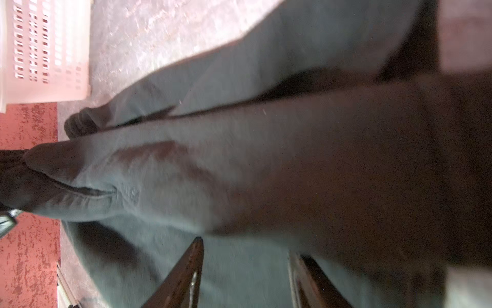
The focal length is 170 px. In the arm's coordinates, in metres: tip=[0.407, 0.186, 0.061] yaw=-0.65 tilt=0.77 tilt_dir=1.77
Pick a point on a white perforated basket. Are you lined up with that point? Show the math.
White perforated basket: at (45, 27)
Spot straight below the gripper: (275, 221)
Gap right in the picture ≈ -0.343 m
Gap up in the picture ≈ 0.228 m
Picture right, in the arm's axes = (cos(yaw), sin(yaw)) = (cos(-0.65), sin(-0.65)) = (0.796, -0.605)
Picture up, in the arm's axes = (-sin(yaw), cos(yaw)) = (0.605, 0.796)
Move = gap right · picture right + gap up · picture up = -0.343 · (0.796, -0.605) + 0.228 · (0.605, 0.796) = (-0.135, 0.389) m
Goal = tip + move = (0.407, 0.186) + (-0.135, 0.389) = (0.272, 0.575) m
Length of the move = √((-0.135)² + 0.389²) = 0.412 m
Lined up (within 0.02 m)? 0.412 ≥ 0.02, so no
